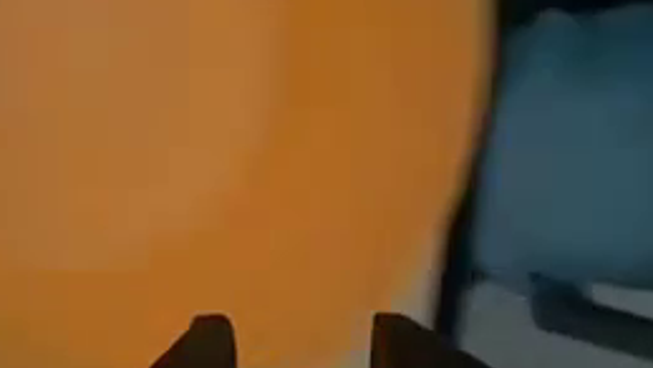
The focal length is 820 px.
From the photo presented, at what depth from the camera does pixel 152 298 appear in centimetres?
21.4

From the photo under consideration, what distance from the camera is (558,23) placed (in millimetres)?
638

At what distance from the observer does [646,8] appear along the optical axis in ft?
2.217

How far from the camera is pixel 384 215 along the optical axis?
0.735ft

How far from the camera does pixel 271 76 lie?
0.794 ft

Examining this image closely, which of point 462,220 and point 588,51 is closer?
point 462,220

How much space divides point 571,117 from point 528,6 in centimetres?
11.0

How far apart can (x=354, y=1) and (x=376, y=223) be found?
63mm

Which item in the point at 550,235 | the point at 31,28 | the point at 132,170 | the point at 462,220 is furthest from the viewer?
the point at 550,235

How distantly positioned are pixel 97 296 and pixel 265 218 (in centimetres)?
5.2

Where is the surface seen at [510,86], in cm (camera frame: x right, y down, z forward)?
(12.6, -6.7, 58.7)

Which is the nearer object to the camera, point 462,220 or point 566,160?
point 462,220

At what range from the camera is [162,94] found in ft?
0.741

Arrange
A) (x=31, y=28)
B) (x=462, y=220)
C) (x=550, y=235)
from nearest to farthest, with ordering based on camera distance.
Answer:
(x=31, y=28), (x=462, y=220), (x=550, y=235)

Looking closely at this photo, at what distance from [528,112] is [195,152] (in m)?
0.394

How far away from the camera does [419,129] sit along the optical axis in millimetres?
227

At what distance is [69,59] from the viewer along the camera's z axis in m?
0.205

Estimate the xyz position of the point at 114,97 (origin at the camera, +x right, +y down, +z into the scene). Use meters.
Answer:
(-0.057, -0.023, 0.215)

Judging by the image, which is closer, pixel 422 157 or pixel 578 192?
pixel 422 157

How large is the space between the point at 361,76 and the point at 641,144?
433 mm

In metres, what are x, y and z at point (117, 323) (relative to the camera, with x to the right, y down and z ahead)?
(-0.054, 0.036, 0.204)

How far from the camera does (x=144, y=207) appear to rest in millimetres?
225

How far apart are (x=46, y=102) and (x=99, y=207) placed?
0.032 m
